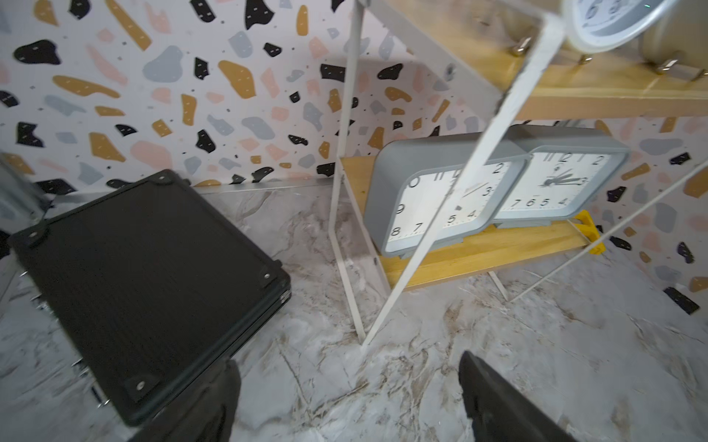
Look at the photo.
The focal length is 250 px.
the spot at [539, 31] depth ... 8.9 cm.
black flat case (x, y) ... [146, 286]
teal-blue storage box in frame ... False.
